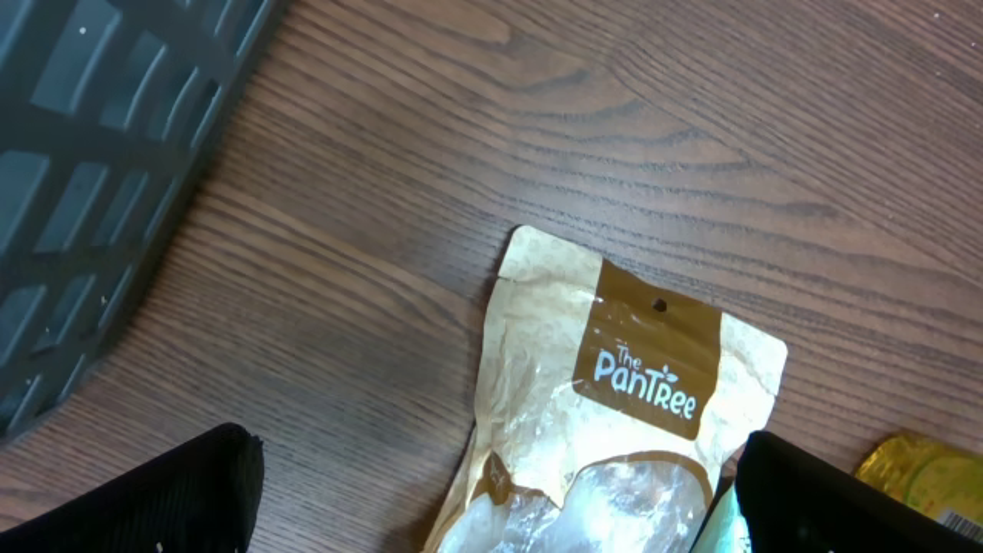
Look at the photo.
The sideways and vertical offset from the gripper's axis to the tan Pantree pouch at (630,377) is 6 centimetres to the right and 6 centimetres down.
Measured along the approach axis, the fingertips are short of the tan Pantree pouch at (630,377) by 10 centimetres.
